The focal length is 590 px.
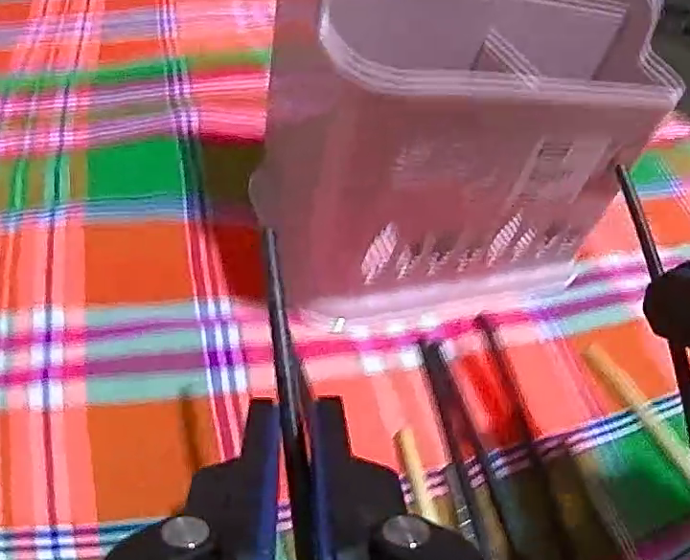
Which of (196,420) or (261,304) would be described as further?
(261,304)

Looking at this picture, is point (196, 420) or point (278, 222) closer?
point (196, 420)

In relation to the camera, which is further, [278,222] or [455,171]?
[278,222]

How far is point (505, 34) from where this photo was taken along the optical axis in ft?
0.670

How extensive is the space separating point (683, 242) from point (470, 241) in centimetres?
18.0

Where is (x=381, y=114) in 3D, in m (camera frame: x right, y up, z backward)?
(0.011, 0.046, -0.160)

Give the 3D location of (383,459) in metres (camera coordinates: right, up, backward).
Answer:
(0.014, -0.061, -0.196)

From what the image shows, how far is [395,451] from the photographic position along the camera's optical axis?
199mm

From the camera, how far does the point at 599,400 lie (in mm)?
229

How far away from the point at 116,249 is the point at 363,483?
0.555 feet

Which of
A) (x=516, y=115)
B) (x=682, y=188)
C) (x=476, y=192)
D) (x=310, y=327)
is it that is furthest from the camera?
(x=682, y=188)

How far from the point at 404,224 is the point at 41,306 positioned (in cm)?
13.8

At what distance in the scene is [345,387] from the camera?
212mm

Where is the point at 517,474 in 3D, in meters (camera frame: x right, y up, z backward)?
(0.063, -0.070, -0.200)

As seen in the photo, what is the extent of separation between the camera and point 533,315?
0.253 m

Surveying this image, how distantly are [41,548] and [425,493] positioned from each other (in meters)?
0.125

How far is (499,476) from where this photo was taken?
199 mm

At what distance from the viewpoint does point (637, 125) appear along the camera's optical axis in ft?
0.655

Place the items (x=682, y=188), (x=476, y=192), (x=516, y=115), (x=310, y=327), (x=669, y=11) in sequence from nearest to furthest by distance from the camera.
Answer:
(x=516, y=115), (x=476, y=192), (x=310, y=327), (x=682, y=188), (x=669, y=11)

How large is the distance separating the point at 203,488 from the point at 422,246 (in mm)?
143

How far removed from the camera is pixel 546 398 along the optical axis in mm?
225

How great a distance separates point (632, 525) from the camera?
192 millimetres

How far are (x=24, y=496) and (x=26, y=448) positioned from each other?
1.7cm
